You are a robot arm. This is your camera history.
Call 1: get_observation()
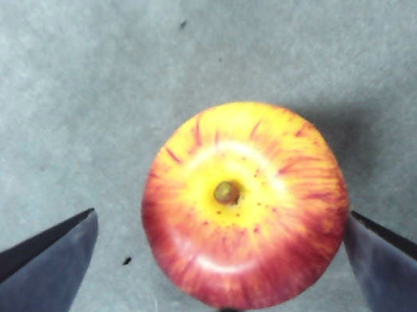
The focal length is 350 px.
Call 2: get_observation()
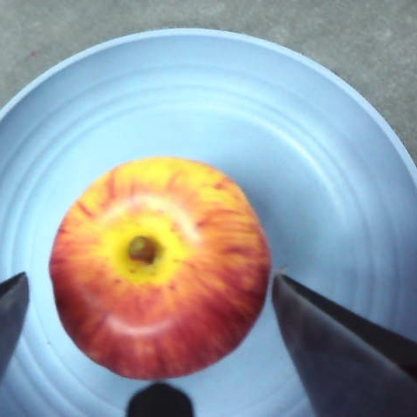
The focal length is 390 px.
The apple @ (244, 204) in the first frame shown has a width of 0.062 meters.
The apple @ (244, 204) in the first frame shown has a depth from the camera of 0.103 meters.
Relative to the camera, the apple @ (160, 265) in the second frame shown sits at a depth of 0.109 meters.
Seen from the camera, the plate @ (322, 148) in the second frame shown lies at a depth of 0.176 meters.
